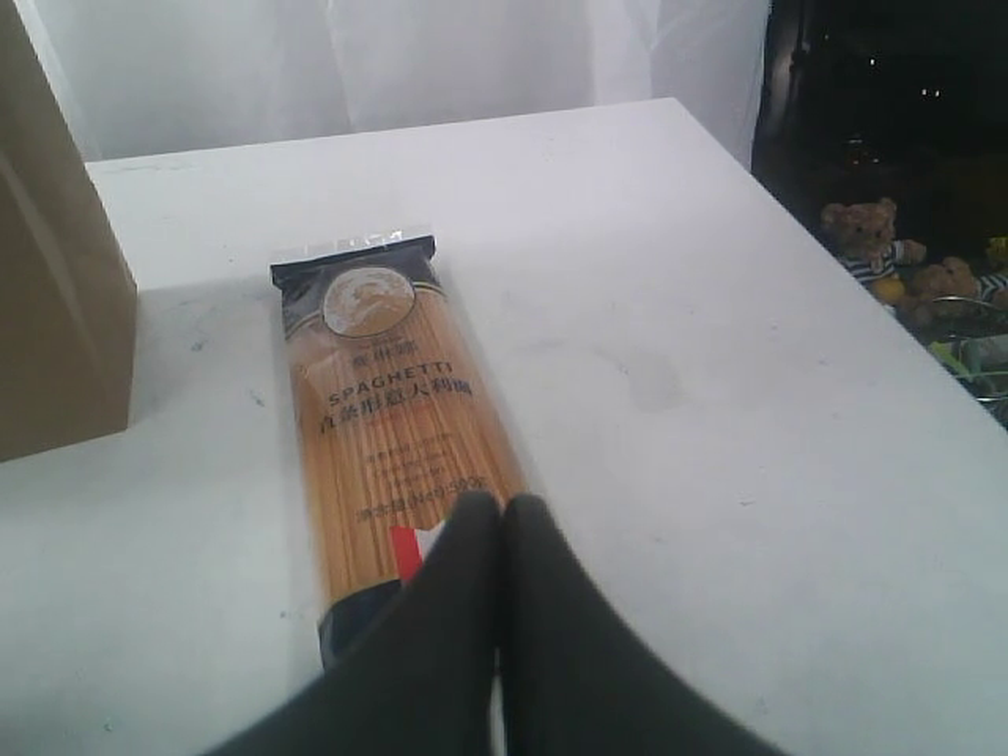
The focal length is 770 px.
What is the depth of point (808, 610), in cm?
28.6
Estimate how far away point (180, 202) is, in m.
0.608
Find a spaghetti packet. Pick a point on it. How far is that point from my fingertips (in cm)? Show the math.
Where the fingertips would meet: pixel (499, 551), depth ≈ 12.0 cm
Spaghetti packet: pixel (400, 432), depth ≈ 33.4 cm
Forward = object depth − fingertip depth = 33.4 − 12.0 = 21.4 cm
Right of the fingertips ≈ -4.3 cm
Down from the fingertips ≈ 0.6 cm
Total distance = √(forward² + right² + down²) = √(21.4² + (-4.3)² + 0.6²) = 21.8 cm
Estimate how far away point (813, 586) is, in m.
0.294
